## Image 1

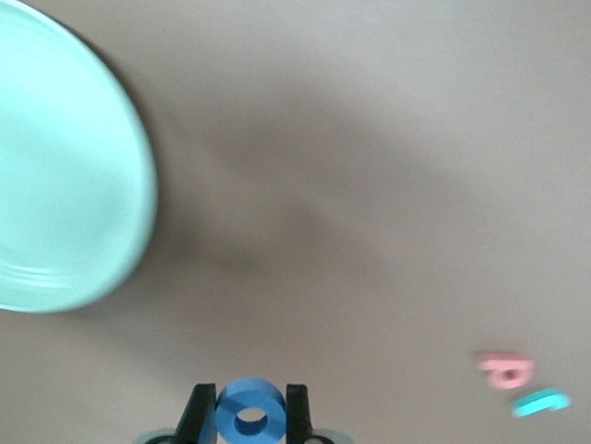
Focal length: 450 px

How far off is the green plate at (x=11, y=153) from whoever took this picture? 283 mm
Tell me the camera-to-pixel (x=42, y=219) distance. 297 mm
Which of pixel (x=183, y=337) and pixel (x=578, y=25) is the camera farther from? pixel (x=183, y=337)
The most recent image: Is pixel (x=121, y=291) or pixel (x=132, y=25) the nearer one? pixel (x=132, y=25)
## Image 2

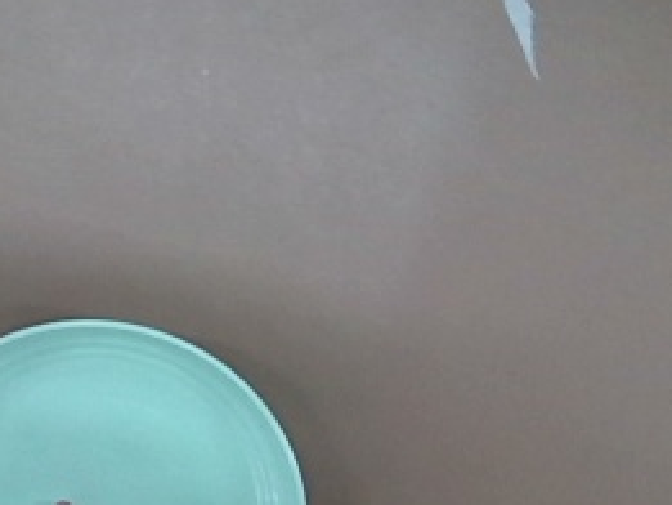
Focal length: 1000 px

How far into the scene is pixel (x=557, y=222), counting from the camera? 487 mm
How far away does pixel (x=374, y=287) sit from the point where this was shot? 476 mm
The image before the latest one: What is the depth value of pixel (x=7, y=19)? 250 mm
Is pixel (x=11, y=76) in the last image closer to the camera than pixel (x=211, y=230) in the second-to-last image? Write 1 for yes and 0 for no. 0
